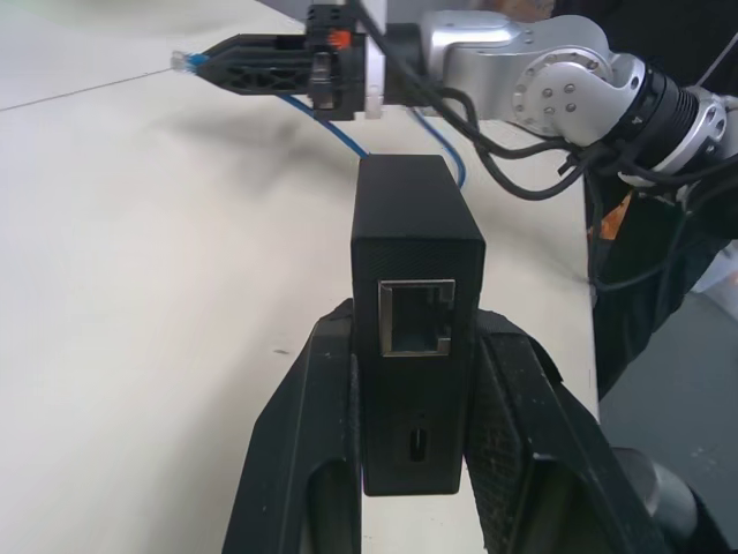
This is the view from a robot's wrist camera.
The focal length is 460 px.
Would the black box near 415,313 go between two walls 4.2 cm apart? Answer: yes
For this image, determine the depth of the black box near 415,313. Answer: 7.2 cm
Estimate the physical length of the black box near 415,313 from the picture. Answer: 7.1 cm
